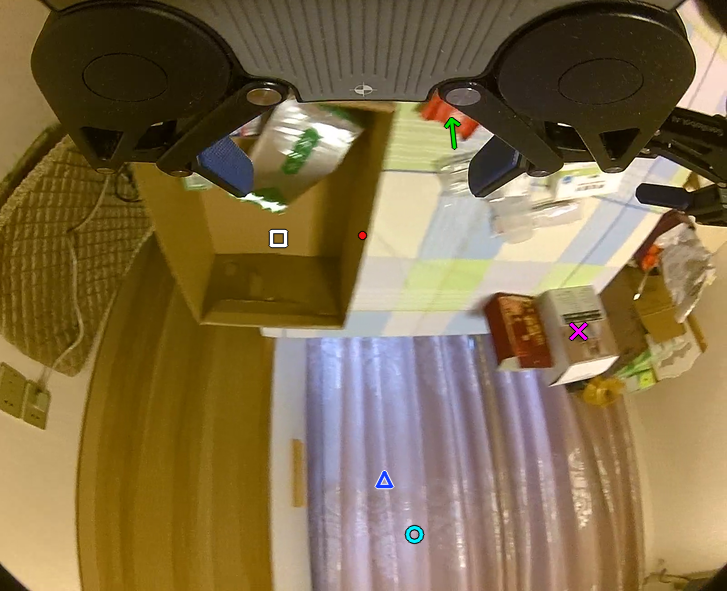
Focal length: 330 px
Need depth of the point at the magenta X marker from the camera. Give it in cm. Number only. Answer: 59.8
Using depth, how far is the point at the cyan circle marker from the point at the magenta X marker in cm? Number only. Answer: 116.8
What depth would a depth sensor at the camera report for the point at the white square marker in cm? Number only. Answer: 49.8
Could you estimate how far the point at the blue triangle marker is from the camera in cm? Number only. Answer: 129.0
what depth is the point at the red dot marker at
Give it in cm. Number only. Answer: 34.3
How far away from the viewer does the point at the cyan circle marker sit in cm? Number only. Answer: 115.1
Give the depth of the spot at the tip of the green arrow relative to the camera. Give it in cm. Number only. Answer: 33.7
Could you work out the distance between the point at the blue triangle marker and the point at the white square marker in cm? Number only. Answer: 124.8
